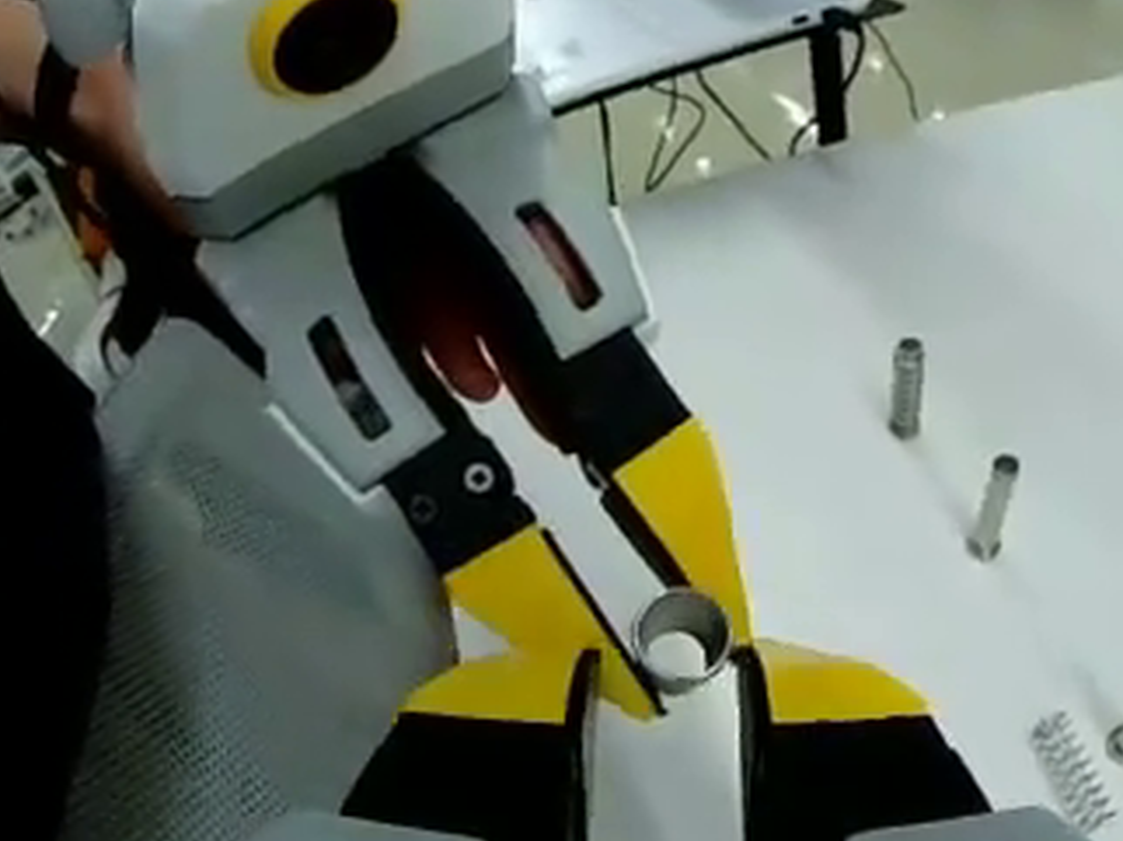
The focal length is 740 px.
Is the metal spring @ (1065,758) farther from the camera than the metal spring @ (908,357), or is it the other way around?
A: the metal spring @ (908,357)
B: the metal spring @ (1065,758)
A: the metal spring @ (908,357)
